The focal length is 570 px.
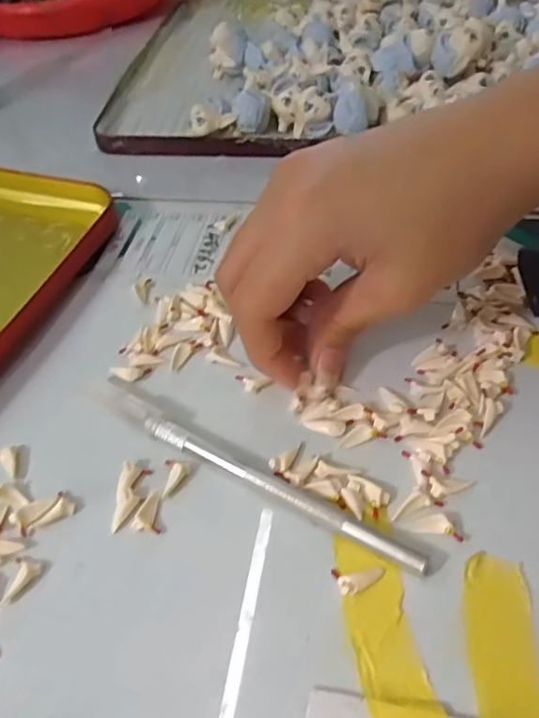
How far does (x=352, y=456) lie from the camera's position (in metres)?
0.212

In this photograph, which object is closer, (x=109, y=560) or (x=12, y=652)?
(x=12, y=652)

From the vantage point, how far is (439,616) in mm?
168

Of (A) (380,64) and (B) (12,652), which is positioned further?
(A) (380,64)

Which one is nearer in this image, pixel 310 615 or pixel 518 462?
pixel 310 615

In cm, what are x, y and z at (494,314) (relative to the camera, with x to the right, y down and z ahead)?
(9.9, -1.9, 25.3)

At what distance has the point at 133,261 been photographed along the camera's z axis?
0.992 feet

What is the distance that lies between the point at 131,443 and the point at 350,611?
4.04 inches

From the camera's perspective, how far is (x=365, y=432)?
0.215 metres

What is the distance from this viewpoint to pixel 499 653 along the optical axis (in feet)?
0.525

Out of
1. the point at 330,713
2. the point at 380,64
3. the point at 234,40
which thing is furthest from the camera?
the point at 234,40

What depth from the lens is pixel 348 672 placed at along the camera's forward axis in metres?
0.159

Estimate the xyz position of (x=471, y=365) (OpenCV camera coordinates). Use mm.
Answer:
(83, 3, 232)

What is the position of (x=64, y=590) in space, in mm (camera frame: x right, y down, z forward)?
(-69, 79, 187)

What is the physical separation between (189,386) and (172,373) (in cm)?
1.1

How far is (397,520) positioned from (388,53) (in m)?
0.304

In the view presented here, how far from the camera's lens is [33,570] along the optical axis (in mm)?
187

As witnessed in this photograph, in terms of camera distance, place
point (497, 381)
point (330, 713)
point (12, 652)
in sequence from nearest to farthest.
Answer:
point (330, 713) → point (12, 652) → point (497, 381)

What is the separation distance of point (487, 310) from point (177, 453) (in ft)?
0.488

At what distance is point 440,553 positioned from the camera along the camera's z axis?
0.601ft

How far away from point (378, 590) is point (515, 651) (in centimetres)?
4.3

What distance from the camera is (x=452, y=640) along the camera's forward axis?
0.536 feet

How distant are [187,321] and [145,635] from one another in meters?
0.139
